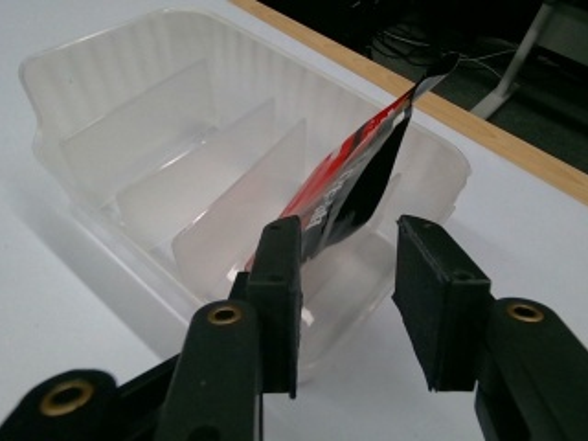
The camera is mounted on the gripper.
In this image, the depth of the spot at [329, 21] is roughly 1520mm.
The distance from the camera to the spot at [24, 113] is 340mm.
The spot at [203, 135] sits 342mm from the camera.
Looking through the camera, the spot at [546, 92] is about 1634mm away.
